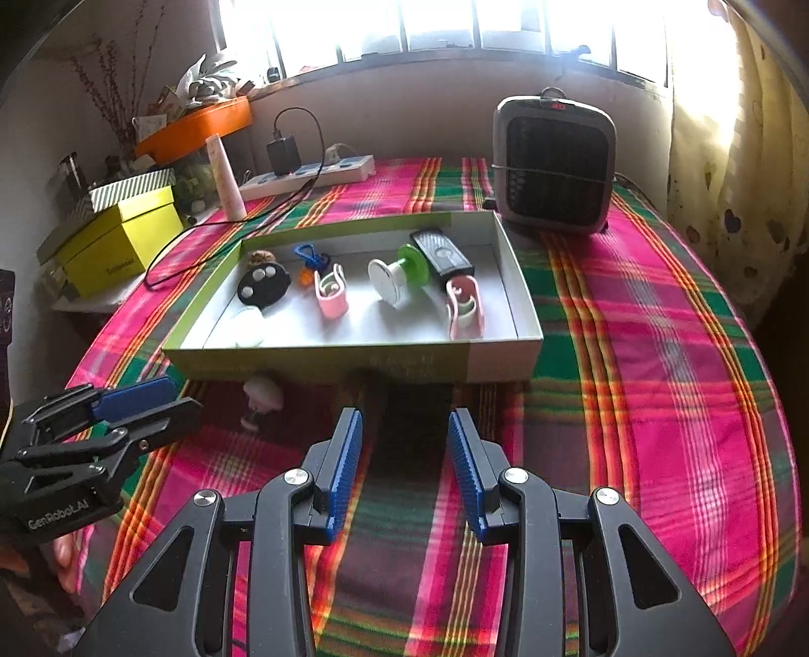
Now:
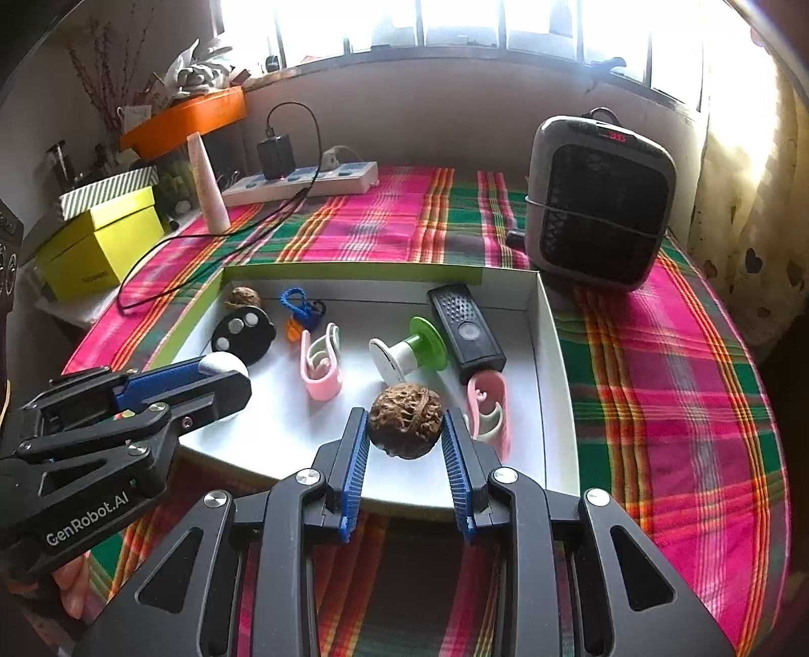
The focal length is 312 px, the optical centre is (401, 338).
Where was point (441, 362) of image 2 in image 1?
[424, 279]
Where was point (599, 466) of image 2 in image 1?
[565, 351]
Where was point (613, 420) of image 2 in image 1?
[575, 319]
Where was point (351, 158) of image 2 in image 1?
[350, 154]
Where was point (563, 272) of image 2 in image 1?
[528, 221]
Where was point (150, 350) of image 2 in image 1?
[181, 309]
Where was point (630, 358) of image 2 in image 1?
[591, 280]
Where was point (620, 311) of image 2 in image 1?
[582, 248]
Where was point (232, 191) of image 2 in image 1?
[245, 187]
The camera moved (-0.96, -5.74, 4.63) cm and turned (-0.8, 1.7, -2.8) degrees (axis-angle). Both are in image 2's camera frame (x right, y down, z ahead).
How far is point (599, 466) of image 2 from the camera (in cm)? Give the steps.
Same point in image 1: (565, 351)
Lens distortion: too large to triangulate
Depth by eye ≈ 13.2 cm
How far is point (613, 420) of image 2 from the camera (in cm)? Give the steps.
Same point in image 1: (575, 319)
Lens distortion: too large to triangulate
Depth by eye ≈ 14.7 cm
